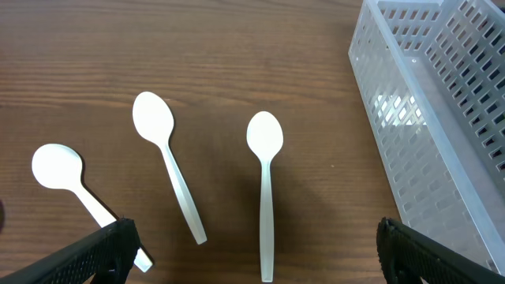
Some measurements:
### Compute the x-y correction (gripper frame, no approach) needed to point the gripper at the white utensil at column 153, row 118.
4.1 inches to the left; 0.9 inches down

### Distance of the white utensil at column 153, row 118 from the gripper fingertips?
8.2 inches

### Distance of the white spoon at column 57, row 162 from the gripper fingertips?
9.2 inches

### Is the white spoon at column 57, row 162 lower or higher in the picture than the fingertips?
higher

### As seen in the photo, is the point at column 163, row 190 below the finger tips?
no

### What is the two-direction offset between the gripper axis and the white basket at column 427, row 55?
9.1 inches to the right; 1.1 inches up

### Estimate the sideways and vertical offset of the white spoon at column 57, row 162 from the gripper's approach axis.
7.2 inches to the left; 1.9 inches down

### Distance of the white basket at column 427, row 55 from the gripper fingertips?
14.6 inches

